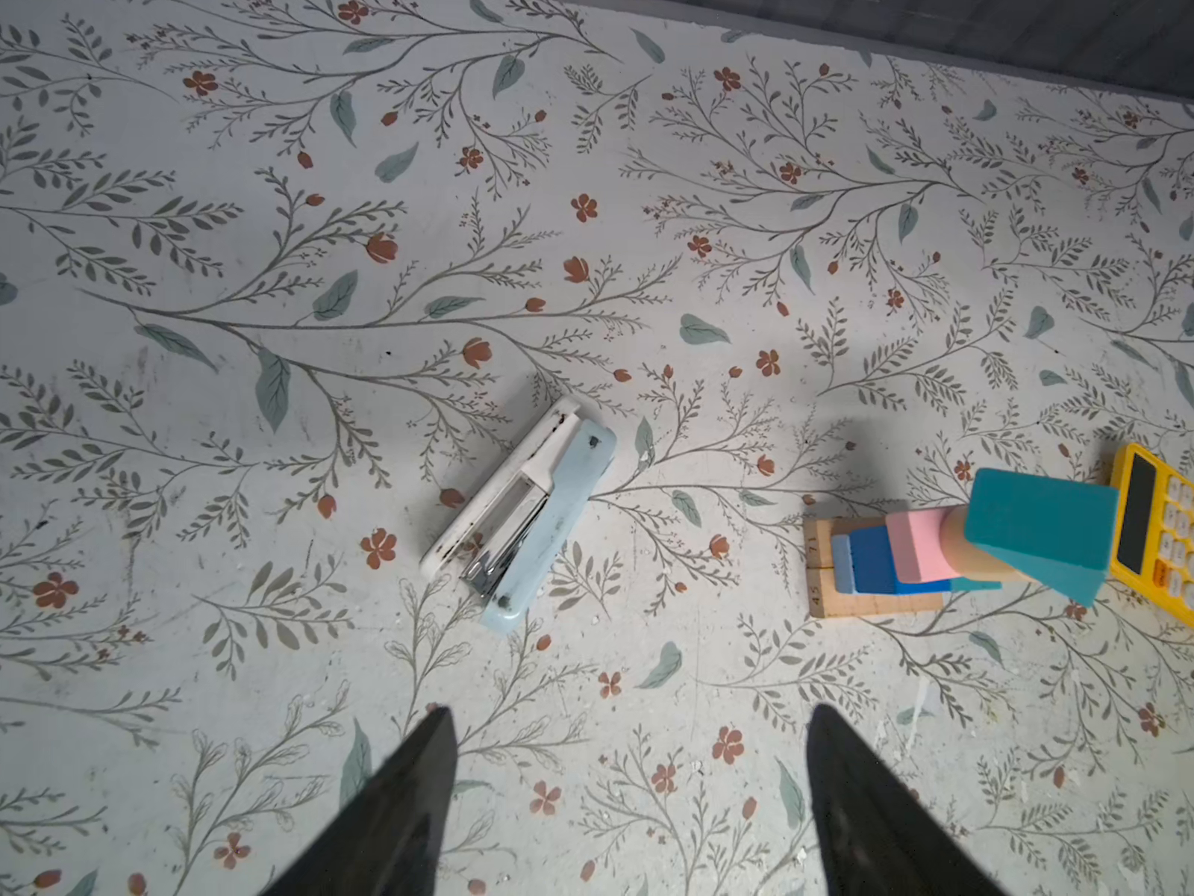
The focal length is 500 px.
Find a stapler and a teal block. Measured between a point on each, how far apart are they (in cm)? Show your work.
Stapler: pixel (507, 533), depth ≈ 23.1 cm
Teal block: pixel (1040, 520), depth ≈ 18.2 cm
Difference in the image plane ≈ 20.5 cm
Depth difference = 23.1 − 18.2 = 4.9 cm
Straight-line distance = √(difference in the image plane² + depth difference²) = √(20.5² + 4.9²) = 21.1 cm
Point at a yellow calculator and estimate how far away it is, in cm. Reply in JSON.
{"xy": [1189, 555], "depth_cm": 32.5}
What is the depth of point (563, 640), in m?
0.252
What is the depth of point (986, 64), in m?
0.410
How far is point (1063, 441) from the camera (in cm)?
34.3
